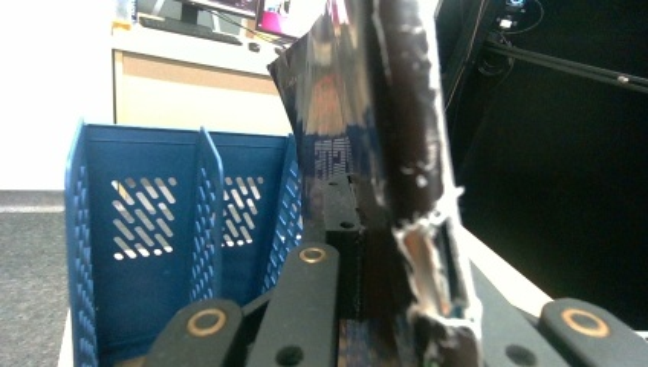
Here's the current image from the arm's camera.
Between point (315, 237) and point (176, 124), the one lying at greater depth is point (176, 124).
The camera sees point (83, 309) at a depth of 23 cm.
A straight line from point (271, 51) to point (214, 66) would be 40 cm long.
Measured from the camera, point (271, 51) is 171 cm away.
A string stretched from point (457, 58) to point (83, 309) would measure 172 cm.
